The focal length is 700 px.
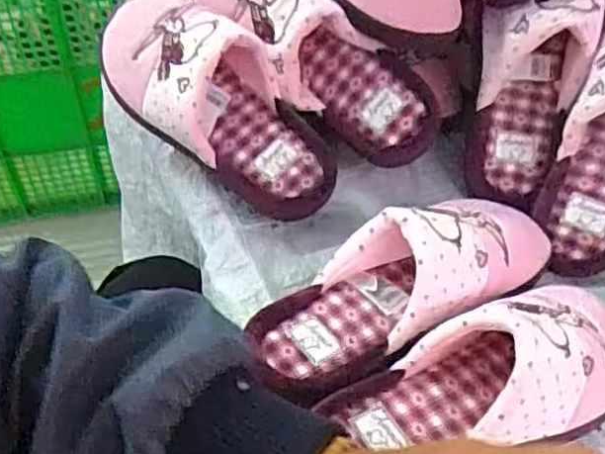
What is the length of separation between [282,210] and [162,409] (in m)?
0.269

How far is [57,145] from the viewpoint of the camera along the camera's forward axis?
1124 mm

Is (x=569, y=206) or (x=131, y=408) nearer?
(x=131, y=408)

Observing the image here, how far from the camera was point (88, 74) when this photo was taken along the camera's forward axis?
104.7 centimetres

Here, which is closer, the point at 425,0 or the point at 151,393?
the point at 151,393

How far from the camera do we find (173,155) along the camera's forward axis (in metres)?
0.602

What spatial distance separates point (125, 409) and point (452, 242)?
0.825 ft

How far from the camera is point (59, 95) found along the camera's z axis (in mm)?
1064

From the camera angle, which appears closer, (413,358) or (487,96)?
(413,358)

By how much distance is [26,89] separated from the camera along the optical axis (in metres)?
1.051

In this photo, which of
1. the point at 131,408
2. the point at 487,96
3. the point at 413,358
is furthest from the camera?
the point at 487,96

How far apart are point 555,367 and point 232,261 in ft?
0.798

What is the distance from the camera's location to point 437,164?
61.6 cm

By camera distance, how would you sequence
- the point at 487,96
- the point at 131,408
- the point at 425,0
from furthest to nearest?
the point at 487,96
the point at 425,0
the point at 131,408

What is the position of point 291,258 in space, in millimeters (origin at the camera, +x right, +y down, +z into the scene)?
(-9, 25, 542)

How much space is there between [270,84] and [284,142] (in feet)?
0.179

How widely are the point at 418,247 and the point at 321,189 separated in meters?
0.111

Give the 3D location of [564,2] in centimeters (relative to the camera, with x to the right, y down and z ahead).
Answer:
(19.3, -16.3, 54.8)

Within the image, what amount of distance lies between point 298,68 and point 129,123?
0.163 meters

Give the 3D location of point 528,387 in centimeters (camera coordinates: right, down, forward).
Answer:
(12.9, 9.2, 40.1)

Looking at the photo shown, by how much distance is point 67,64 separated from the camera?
104.2 cm

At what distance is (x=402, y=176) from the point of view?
0.611 metres

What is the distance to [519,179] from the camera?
0.589 metres
